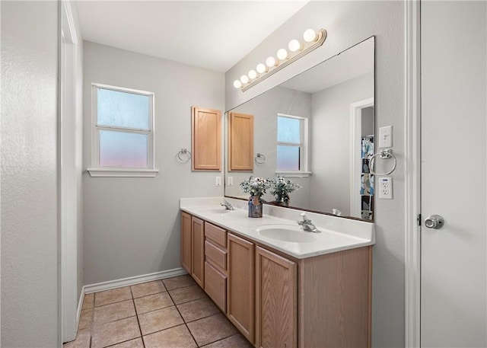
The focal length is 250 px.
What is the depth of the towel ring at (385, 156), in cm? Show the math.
Edges: (368, 162), (396, 162)
Real span ≈ 15.4 cm
Span in the image = 396 - 368 = 28 px
Distance = focal length · real span / span in the image = 250 · 15.4 / 28 = 137.5 cm
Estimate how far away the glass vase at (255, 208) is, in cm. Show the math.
Edges: (255, 195), (255, 218)
Real span ≈ 19.7 cm
Span in the image = 218 - 195 = 23 px
Distance = focal length · real span / span in the image = 250 · 19.7 / 23 = 214.1 cm
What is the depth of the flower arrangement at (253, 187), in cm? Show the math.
Edges: (240, 184), (269, 188)
Real span ≈ 26.7 cm
Span in the image = √((269 - 240)² + (188 - 184)²) = 29 px
Distance = focal length · real span / span in the image = 250 · 26.7 / 29 = 230.2 cm
